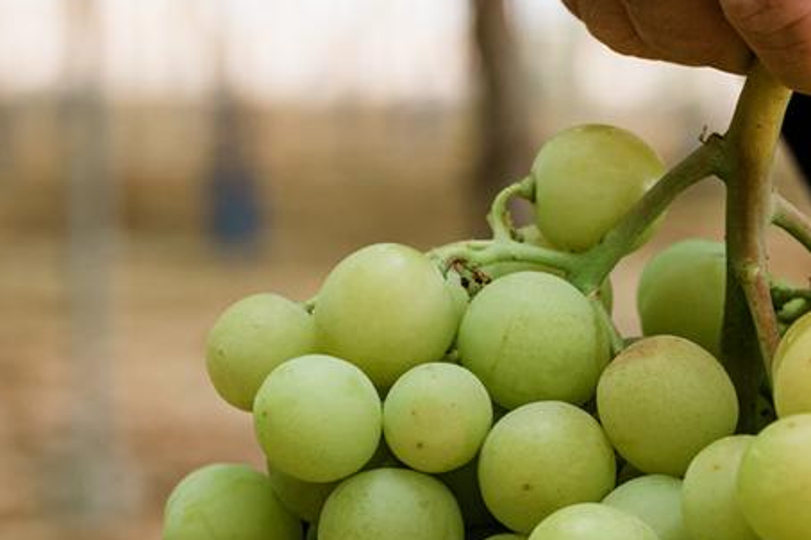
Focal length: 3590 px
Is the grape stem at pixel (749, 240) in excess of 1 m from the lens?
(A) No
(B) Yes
(A)
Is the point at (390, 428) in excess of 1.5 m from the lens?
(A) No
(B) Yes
(A)
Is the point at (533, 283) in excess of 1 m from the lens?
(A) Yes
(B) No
(B)
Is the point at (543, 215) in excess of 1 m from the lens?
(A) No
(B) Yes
(A)
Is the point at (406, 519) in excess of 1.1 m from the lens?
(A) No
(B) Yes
(A)
